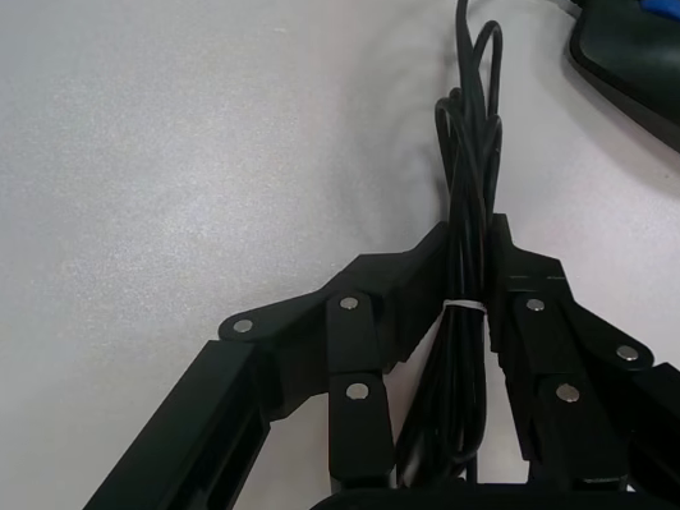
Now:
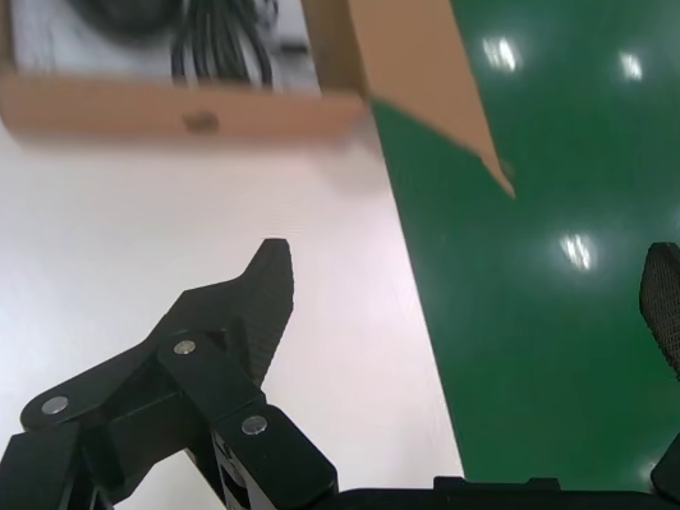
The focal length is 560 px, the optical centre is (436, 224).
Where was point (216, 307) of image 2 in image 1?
on the gripper
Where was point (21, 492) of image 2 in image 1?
on the gripper
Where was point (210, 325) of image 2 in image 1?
on the gripper
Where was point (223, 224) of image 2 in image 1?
out of view
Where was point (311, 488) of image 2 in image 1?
on the gripper
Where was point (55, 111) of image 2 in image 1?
out of view
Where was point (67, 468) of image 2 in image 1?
on the gripper
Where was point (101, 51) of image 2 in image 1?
out of view
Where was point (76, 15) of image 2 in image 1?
out of view
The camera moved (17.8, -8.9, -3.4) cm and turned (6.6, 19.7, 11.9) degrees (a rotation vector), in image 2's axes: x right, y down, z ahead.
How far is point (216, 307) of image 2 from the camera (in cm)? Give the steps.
In image 1: it moves with the camera, so can't triangulate
Depth ≈ 11.2 cm
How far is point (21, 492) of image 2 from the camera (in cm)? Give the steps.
In image 1: it moves with the camera, so can't triangulate
Depth ≈ 7.2 cm
